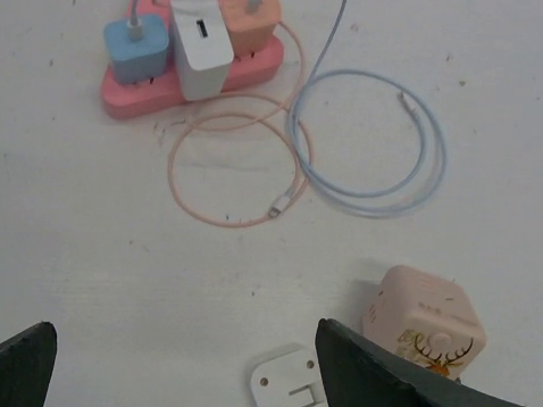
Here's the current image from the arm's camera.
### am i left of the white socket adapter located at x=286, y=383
Yes.

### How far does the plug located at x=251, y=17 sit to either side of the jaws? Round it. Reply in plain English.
About 4 cm right.

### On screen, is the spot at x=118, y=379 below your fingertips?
Yes.

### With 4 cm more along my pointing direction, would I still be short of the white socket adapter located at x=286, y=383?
Yes.

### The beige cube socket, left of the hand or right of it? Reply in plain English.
Right, that's it.

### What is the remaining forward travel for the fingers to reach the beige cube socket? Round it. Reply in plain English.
7 cm more.

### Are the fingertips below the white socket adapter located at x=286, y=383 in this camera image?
No.

